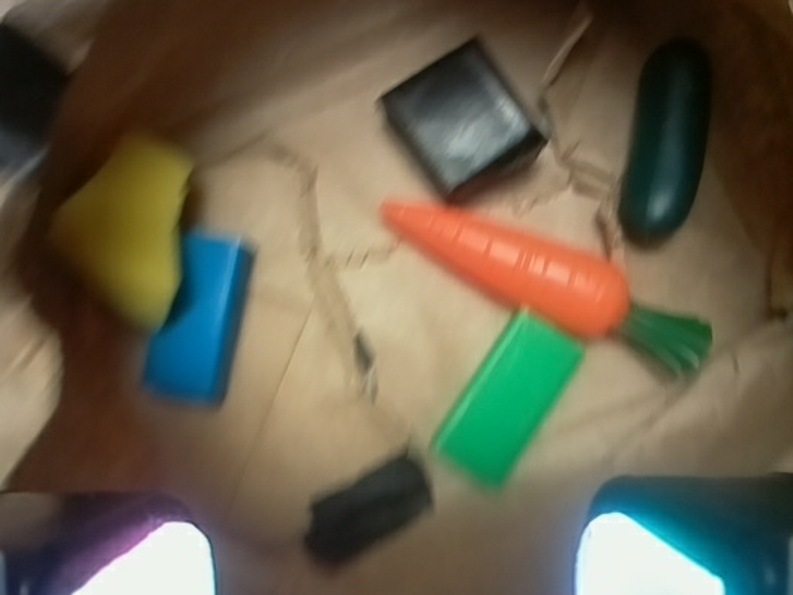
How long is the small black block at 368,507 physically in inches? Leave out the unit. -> 2.3
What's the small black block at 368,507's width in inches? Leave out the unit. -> 1.0
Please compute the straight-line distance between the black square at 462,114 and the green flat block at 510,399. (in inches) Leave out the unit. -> 4.3
